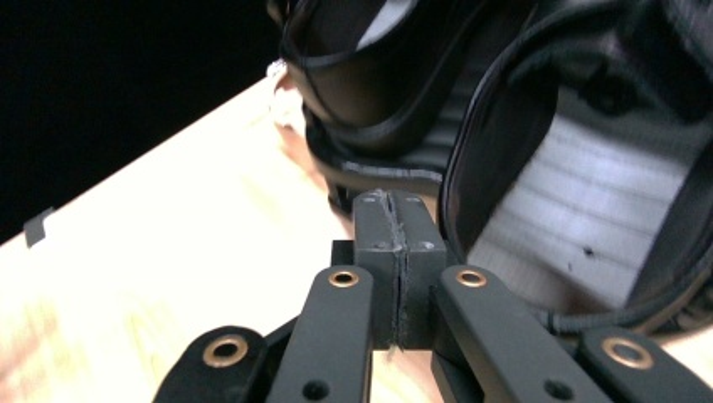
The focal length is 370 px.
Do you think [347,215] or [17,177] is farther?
[17,177]

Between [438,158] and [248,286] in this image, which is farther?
[248,286]

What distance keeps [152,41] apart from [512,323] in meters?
0.929

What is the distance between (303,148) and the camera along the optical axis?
0.432 m

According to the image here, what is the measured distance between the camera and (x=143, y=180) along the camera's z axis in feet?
1.473

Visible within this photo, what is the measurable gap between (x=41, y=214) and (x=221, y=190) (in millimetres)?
266

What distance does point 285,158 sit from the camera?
1.405 ft

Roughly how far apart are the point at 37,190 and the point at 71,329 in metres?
0.310

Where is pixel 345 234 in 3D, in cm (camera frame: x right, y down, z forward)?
(-1.0, 3.2, 34.8)

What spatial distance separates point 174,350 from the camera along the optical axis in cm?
30.7

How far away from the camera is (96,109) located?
2.373 feet

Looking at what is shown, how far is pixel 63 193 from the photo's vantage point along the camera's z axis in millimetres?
521

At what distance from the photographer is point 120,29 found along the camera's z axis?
0.740m

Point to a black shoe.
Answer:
[580, 168]

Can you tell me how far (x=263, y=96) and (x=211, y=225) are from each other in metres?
0.217

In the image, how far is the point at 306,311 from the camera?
0.207 feet

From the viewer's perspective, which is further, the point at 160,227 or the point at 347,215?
the point at 160,227

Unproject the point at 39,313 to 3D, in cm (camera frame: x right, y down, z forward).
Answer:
(-30.9, 11.0, 35.5)
